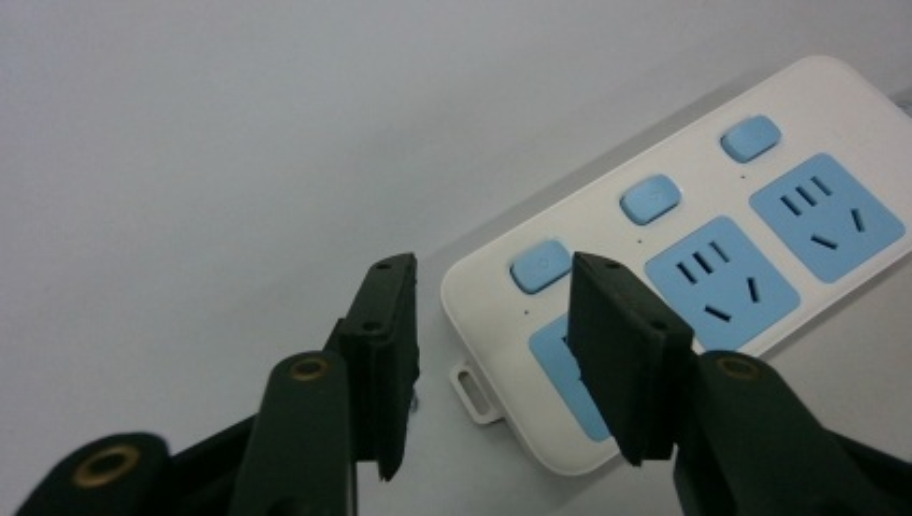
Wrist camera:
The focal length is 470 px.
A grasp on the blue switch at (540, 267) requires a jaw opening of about 12 mm.
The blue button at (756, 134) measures 12 mm across.
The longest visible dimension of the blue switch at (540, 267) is 18 mm.
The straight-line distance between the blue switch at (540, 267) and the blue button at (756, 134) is 86 mm.
